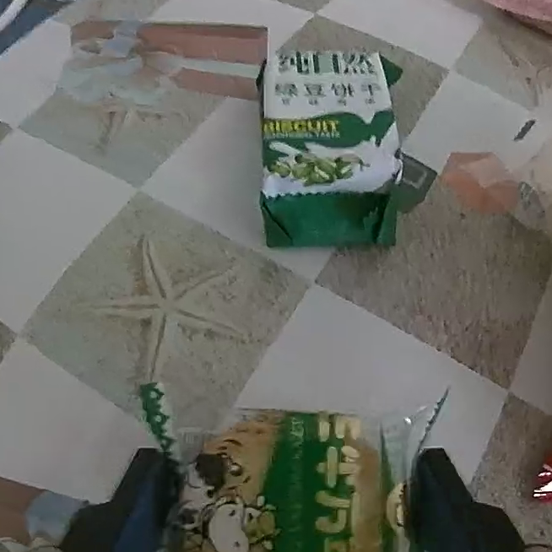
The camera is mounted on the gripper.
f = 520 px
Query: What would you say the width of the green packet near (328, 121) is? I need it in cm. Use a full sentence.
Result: In reality, the green packet near (328, 121) is 3.9 cm wide.
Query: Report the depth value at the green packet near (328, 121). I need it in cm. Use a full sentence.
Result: Along the camera's viewing axis, the green packet near (328, 121) is 14.6 cm out.
